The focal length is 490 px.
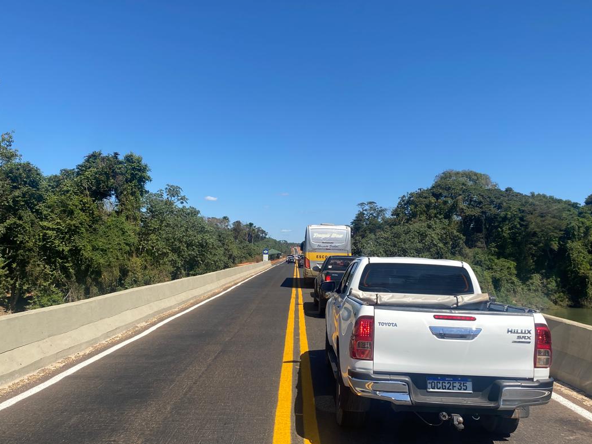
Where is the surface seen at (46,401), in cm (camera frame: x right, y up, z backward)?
(-306, -221, -595)

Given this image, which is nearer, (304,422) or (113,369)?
(304,422)

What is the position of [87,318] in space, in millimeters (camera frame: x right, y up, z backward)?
(-4162, -1923, -9732)

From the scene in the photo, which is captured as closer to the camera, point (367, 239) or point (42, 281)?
point (42, 281)

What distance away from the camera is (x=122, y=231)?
107 ft

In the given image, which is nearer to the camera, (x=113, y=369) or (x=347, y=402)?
(x=347, y=402)

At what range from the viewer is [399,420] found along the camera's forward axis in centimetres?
558

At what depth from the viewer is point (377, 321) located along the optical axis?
4381mm

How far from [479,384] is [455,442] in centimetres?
99

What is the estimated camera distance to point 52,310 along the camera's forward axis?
27.1ft

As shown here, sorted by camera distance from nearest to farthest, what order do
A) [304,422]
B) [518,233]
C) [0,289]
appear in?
1. [304,422]
2. [0,289]
3. [518,233]

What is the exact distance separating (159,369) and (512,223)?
50.4m

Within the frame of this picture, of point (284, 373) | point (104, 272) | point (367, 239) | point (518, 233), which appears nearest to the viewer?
point (284, 373)

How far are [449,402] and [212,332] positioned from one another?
319 inches

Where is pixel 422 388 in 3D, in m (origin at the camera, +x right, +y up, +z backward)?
(1.14, -1.49, -4.35)

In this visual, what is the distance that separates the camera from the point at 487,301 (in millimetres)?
5954

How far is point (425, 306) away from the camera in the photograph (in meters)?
5.53

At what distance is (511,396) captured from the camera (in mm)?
4288

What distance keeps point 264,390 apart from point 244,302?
1283cm

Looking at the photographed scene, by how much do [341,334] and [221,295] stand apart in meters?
17.9

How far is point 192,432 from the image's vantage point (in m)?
4.97

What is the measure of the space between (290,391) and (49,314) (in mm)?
4386

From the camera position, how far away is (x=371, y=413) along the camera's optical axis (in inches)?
230
